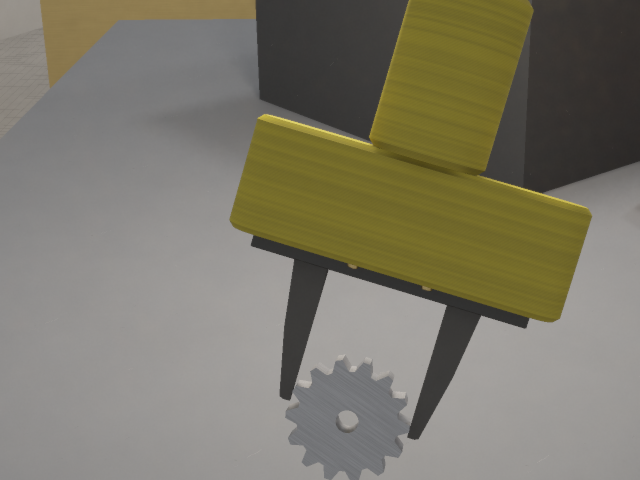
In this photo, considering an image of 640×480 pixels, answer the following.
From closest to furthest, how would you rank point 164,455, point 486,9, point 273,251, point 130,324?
point 486,9
point 273,251
point 164,455
point 130,324

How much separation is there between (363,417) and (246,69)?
0.948 metres

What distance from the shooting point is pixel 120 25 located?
1676 mm

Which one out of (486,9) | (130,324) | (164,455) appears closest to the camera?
(486,9)

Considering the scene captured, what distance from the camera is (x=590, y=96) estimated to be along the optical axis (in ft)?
3.392

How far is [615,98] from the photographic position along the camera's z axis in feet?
3.462

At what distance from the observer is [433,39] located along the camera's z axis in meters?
0.509

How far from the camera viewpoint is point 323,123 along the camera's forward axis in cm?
123.1

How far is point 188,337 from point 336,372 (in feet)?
0.908

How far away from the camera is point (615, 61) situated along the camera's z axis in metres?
1.040

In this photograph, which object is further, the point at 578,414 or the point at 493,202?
the point at 578,414

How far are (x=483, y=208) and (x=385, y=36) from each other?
0.622m

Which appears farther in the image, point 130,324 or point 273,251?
point 130,324

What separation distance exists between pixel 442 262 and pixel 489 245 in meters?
0.022

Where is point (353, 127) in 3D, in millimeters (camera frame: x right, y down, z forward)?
(33, -112, 1191)

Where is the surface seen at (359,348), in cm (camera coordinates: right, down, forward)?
(2.6, 7.1, 78.3)

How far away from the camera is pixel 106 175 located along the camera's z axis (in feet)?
3.621

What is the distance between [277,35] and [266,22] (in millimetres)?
22

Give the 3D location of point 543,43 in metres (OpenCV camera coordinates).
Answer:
(0.182, -0.160, 0.978)

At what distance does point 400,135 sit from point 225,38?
1110 mm

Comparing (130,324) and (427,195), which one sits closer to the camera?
(427,195)

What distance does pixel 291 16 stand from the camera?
1229 millimetres

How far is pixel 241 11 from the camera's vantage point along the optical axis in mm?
2573
